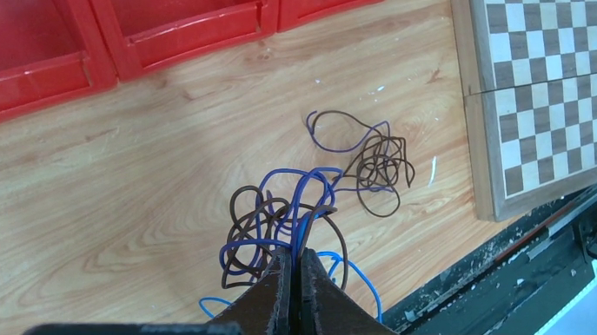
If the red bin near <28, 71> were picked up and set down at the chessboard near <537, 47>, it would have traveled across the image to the right.
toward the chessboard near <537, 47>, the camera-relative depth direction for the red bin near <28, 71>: farther
